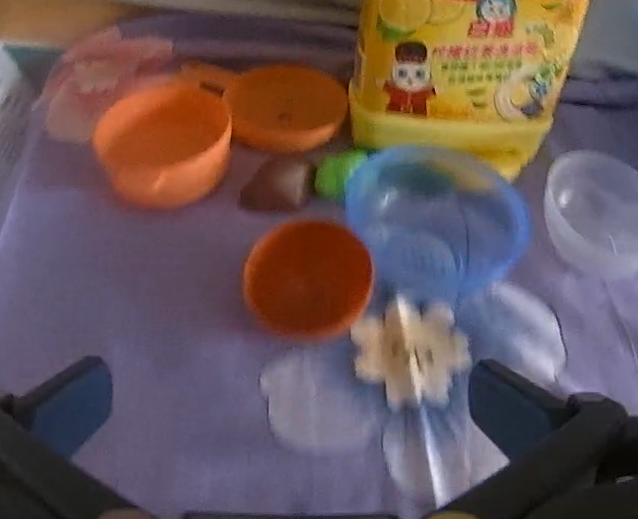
- For this image, determine the depth of the spot at pixel (x=604, y=208).
A) 26.1 inches B) 14.7 inches C) 8.2 inches
- B
- the depth at the spot at pixel (x=451, y=401)?
A) 10.9 inches B) 16.9 inches C) 7.1 inches
- A
- is the spot at pixel (x=350, y=437) closer than 5 inches to the camera
A) Yes B) No
- B
- The spot at pixel (x=161, y=417) is how far from the camera?
A) 15.4 inches B) 10.4 inches C) 22.9 inches
- B
